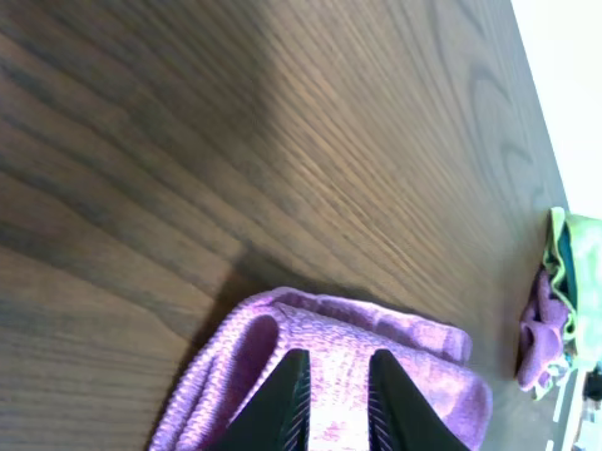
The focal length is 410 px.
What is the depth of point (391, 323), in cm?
25.5
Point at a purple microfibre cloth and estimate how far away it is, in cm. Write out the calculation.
Position in the image: (546, 313)
Edges: (534, 386), (549, 285)
Size in pixels = sqrt((549 - 534)**2 + (386 - 285)**2) = 102 px
Actual size ~ 13.5 cm
Depth = focal length * actual size / size in pixels = 410 * 13.5 / 102 = 54.3 cm
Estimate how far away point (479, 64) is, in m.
0.32
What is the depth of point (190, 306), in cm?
15.3
